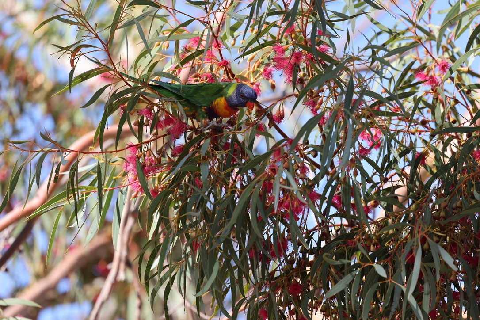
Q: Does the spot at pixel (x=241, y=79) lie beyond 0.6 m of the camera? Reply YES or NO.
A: YES
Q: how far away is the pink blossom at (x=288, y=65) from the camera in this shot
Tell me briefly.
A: Maybe 1.21 m.
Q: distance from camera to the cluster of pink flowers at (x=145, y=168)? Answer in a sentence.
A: I'd say 1.20 m.
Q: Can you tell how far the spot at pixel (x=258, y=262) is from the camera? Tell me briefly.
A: Roughly 1.16 m.
